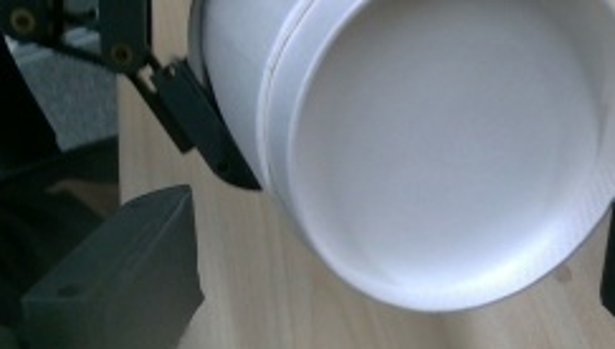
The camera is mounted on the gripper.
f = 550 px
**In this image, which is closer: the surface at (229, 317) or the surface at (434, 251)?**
surface at (434, 251)

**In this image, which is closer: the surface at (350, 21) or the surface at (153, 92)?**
surface at (350, 21)

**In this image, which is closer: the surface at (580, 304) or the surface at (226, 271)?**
surface at (580, 304)

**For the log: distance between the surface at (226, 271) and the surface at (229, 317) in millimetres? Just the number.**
17

